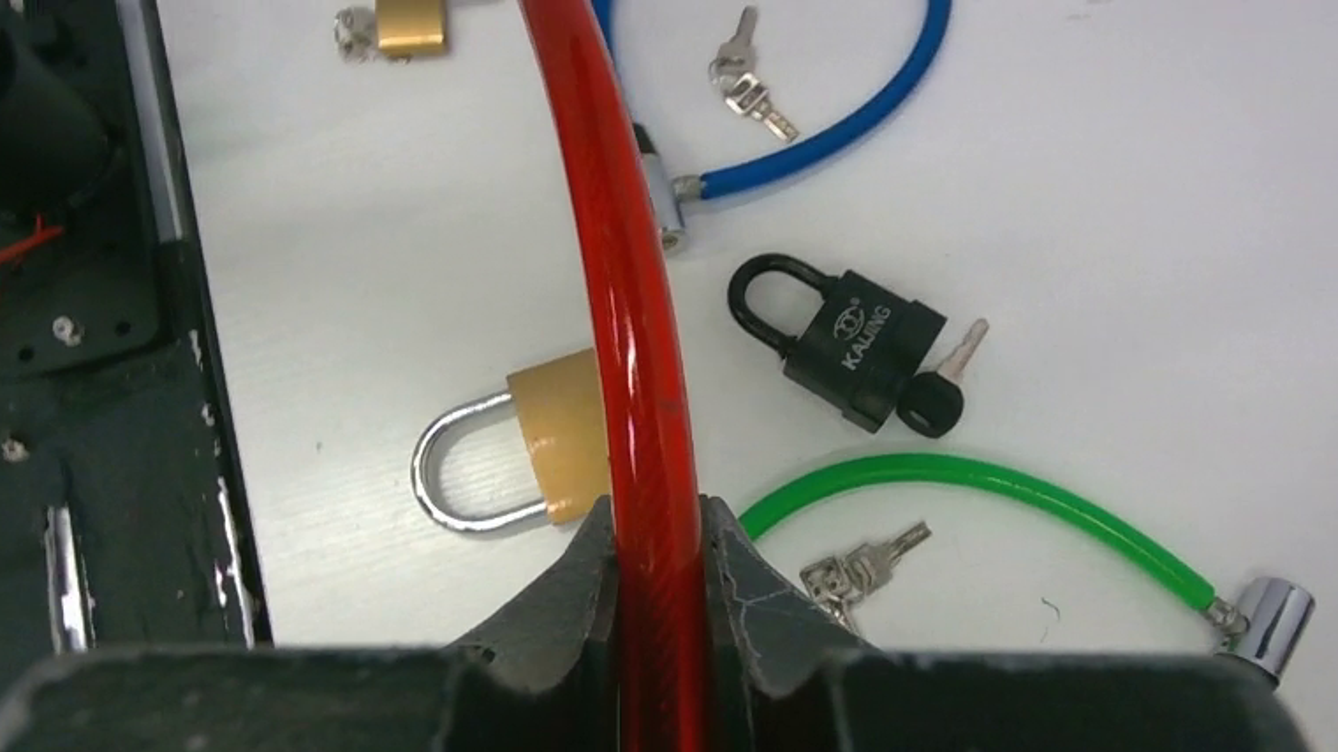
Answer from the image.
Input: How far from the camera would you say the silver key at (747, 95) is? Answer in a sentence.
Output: In this image, the depth of the silver key at (747, 95) is roughly 36.7cm.
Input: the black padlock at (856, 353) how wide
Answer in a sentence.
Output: The black padlock at (856, 353) is roughly 5.2cm across.
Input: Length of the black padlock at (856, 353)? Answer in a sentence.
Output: Measured end to end, the black padlock at (856, 353) is approximately 8.8cm.
